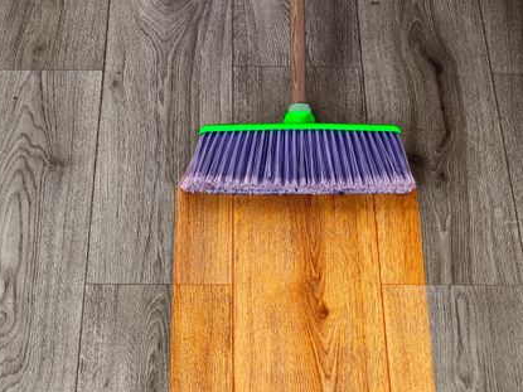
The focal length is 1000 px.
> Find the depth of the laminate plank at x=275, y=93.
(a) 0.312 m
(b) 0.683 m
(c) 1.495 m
c
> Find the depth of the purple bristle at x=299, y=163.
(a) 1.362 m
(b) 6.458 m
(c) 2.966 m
a
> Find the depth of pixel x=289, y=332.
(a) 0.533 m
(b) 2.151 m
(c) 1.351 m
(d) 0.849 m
c
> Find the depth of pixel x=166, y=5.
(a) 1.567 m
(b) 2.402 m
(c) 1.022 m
a
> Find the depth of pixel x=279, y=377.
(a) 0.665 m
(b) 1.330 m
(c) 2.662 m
b
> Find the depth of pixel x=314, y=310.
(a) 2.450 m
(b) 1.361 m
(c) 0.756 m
b
